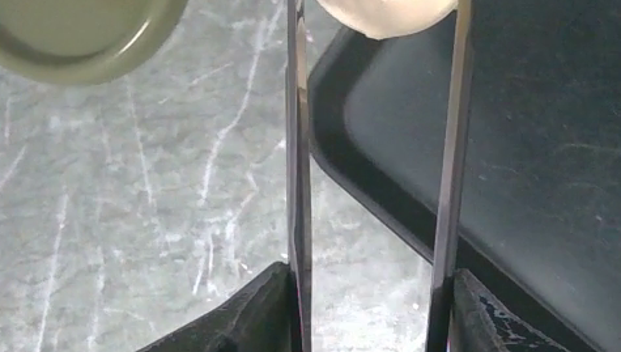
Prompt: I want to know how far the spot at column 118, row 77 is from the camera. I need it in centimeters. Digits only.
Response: 35.0

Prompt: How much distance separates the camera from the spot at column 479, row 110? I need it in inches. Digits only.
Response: 10.8

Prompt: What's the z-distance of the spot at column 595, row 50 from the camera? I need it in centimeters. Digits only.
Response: 25.1

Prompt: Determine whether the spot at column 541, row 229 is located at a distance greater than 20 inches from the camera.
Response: nope

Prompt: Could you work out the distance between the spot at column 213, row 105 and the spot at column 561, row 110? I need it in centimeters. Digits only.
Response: 18.7

